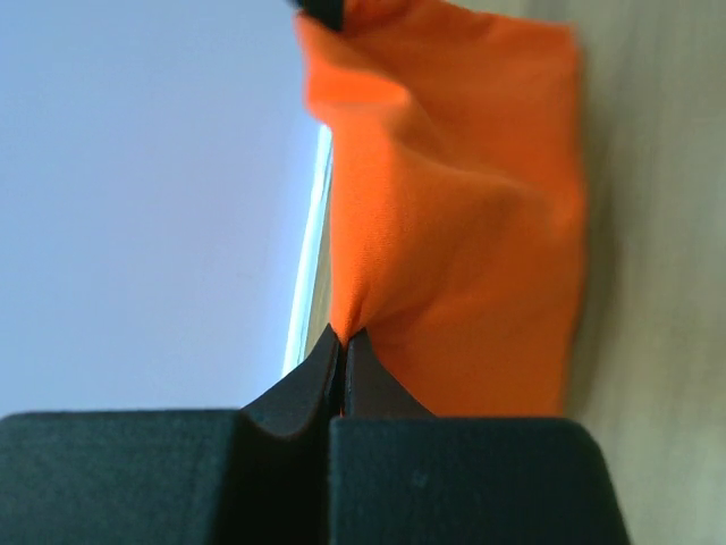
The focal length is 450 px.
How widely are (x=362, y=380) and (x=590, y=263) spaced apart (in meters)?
0.211

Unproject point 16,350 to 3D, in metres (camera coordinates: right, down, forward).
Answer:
(-0.304, 0.062, 0.382)

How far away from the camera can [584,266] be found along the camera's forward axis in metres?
0.247

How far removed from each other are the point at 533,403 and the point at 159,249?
0.381 m

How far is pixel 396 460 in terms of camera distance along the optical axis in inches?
1.25

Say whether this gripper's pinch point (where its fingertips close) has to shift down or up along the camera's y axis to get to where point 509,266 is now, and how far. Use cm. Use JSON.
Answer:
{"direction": "up", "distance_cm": 2.2}

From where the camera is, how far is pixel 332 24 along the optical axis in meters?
0.212

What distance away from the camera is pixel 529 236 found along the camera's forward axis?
0.202 metres

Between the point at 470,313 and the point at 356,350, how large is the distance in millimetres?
75

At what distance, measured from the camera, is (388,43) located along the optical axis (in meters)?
0.229

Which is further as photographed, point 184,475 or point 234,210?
point 234,210

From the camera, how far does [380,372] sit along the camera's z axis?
9.8 cm

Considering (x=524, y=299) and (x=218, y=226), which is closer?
(x=524, y=299)

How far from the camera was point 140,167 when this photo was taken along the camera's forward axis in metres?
0.427

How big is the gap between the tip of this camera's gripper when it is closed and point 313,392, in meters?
0.062

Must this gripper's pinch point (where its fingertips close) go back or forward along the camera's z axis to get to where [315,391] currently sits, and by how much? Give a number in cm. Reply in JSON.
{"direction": "back", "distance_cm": 6.1}

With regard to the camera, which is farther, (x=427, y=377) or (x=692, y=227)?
(x=692, y=227)

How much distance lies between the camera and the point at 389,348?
153 mm

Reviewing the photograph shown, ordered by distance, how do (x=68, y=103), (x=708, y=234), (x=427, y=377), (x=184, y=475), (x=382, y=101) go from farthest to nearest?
1. (x=68, y=103)
2. (x=708, y=234)
3. (x=382, y=101)
4. (x=427, y=377)
5. (x=184, y=475)

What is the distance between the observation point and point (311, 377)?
96 millimetres

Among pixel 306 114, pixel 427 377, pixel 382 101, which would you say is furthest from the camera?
pixel 306 114

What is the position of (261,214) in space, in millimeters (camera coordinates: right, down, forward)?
(-119, -74, 505)

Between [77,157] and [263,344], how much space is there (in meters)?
0.265

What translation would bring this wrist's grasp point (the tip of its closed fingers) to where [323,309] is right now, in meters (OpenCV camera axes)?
(-0.040, 0.017, 0.328)

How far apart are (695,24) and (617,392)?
0.195 metres

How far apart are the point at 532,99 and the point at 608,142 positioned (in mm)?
51

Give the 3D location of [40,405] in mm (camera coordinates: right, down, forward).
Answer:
(-294, 115, 396)
